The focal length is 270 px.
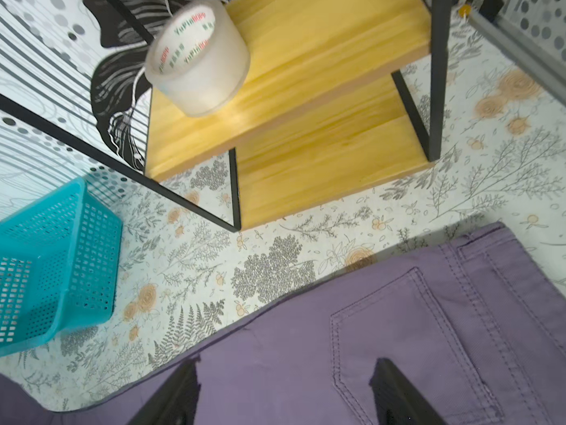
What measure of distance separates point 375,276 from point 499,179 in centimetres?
17.0

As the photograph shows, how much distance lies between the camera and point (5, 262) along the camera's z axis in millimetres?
618

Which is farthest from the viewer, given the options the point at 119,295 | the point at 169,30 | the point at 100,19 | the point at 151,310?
the point at 119,295

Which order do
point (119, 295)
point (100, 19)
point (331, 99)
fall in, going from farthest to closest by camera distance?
point (119, 295) → point (100, 19) → point (331, 99)

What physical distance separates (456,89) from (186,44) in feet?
1.111

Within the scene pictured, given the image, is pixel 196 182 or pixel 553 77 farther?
pixel 196 182

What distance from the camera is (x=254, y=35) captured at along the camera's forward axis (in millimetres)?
291

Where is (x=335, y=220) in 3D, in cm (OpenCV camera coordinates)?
(7.2, 1.1, 37.0)

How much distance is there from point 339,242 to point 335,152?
123 mm

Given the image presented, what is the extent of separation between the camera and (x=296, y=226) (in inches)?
15.51

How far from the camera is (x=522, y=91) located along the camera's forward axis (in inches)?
12.73

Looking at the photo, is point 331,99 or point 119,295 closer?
point 331,99

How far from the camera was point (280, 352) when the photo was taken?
1.118ft

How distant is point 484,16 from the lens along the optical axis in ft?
1.377

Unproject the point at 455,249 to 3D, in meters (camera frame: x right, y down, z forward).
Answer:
(0.182, 0.036, 0.285)

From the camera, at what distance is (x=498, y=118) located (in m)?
0.324

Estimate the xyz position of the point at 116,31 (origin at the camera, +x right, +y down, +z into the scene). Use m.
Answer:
(-0.241, -0.245, 0.404)

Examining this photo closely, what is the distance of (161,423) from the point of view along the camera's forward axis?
0.220ft

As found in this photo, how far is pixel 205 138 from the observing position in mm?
269

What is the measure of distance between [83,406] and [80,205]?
312 millimetres

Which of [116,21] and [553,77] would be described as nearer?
[553,77]

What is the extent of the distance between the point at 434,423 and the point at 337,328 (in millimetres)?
271

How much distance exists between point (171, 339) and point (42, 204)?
1.226 feet
